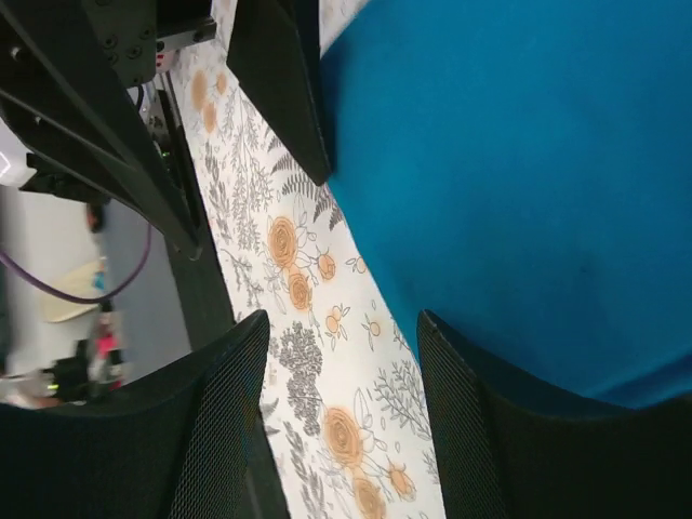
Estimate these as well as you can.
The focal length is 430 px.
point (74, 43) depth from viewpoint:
11.3 centimeters
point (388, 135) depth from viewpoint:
18.1 centimeters
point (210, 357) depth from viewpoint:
9.9 centimeters
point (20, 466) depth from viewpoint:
4.1 centimeters
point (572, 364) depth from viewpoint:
13.4 centimeters
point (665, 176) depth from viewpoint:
11.6 centimeters
